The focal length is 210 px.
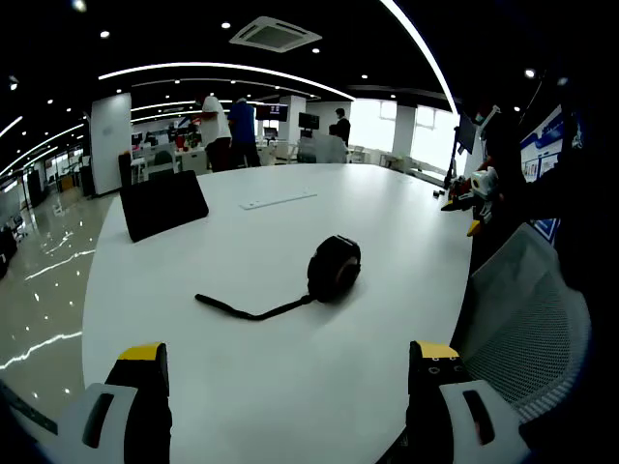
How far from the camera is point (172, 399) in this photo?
143mm

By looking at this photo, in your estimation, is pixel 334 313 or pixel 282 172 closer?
pixel 334 313

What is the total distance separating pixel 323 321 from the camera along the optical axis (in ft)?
0.872

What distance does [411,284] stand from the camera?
0.339 metres

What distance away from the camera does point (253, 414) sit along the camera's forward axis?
152mm

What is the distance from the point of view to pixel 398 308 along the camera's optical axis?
0.288 m

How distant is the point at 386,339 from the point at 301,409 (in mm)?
144

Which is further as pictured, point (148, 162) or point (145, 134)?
point (145, 134)

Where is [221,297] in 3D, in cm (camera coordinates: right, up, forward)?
(-11.8, -7.6, 28.7)

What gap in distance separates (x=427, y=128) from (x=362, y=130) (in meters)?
2.063

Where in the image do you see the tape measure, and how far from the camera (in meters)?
[336, 268], 0.266 meters

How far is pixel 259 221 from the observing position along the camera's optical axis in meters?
0.515

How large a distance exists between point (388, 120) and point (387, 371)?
6.402 m

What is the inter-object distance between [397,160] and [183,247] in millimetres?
4845

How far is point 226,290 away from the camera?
30.1cm

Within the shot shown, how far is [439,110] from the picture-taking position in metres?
3.612

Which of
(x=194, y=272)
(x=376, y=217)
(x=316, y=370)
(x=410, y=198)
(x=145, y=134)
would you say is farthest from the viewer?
(x=145, y=134)

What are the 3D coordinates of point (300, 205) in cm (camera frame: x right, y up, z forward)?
(0.2, 12.9, 64.2)
